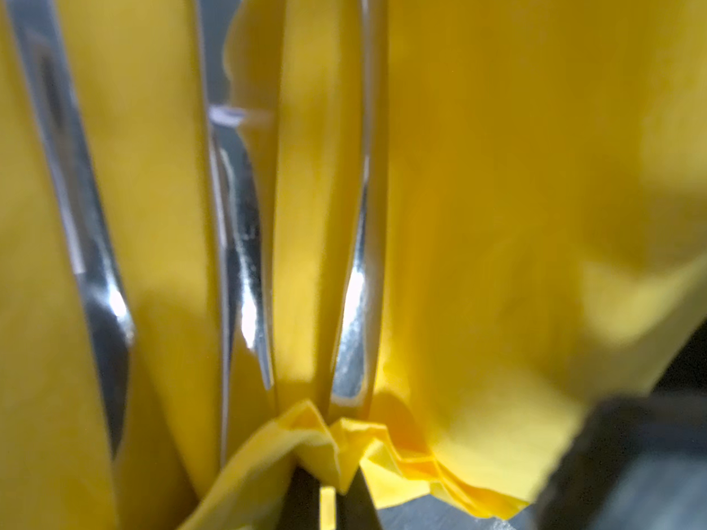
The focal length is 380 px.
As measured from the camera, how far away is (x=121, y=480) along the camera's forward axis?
62 millimetres

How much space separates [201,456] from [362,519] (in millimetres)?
33

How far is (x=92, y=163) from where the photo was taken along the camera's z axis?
0.152 feet

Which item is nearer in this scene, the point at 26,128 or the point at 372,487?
the point at 26,128

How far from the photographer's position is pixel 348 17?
0.063 metres

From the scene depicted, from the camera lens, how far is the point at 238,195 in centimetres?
6.1

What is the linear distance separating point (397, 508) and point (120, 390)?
4.38 inches

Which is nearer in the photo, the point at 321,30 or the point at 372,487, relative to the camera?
the point at 321,30

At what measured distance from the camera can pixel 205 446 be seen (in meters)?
0.070

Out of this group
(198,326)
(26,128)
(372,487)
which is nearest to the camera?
(26,128)

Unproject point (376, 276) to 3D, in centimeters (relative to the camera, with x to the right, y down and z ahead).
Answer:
(0.5, 0.2, 8.7)

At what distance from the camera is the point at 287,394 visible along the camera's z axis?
7.9cm

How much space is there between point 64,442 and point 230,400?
2.6 cm

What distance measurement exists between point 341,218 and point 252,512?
59 mm

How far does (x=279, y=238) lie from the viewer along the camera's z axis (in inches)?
2.69

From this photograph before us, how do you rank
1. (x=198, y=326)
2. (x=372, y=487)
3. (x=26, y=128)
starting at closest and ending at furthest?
(x=26, y=128)
(x=198, y=326)
(x=372, y=487)

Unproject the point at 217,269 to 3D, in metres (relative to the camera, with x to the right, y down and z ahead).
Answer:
(-0.023, 0.001, 0.062)

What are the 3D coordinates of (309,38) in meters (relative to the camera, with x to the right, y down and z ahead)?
(-0.007, -0.033, 0.060)

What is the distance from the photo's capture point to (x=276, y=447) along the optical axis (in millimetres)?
75

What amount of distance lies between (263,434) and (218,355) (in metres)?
0.021

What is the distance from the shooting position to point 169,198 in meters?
0.054
